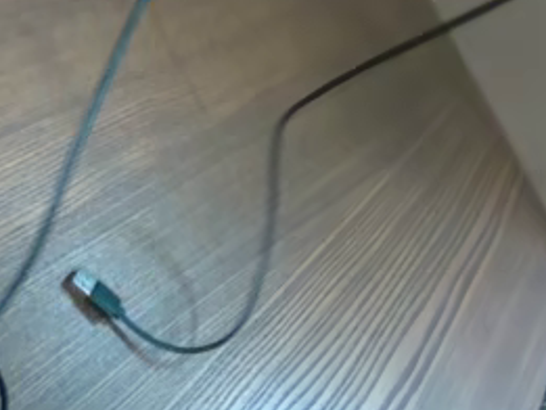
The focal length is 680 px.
- the spot at pixel (x=57, y=270) camera distance: 340 mm
- the spot at pixel (x=423, y=197) camera range: 671 mm
- the spot at pixel (x=103, y=124) ↔ the spot at pixel (x=423, y=197) distance: 363 mm
- farther item, the spot at pixel (x=103, y=124) vs the spot at pixel (x=388, y=13): the spot at pixel (x=388, y=13)
- the spot at pixel (x=19, y=101) depth estimate: 360 mm
